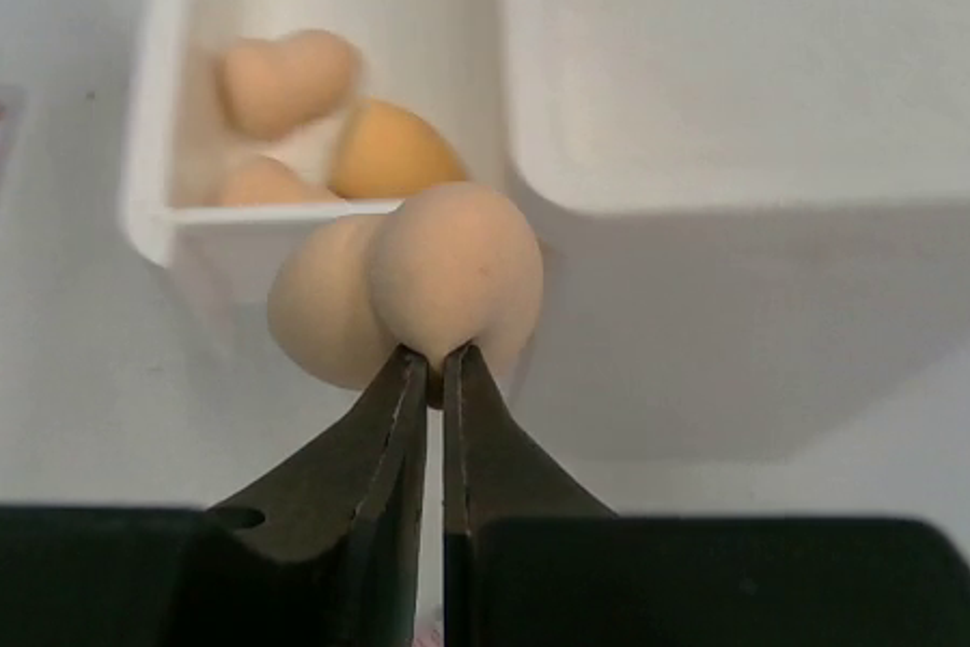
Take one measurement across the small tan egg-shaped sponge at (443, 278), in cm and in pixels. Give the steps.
Physical span ≈ 3.0 cm
Opposite edges: (369, 278), (542, 278)
Span in the image = 542 - 369 = 173 px
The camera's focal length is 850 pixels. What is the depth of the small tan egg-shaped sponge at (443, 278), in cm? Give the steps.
Distance = focal length · physical span / span in the image = 850 · 3.0 / 173 = 14.7 cm
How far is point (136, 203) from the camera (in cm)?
24.4
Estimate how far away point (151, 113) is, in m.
0.259
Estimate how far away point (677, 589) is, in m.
0.032
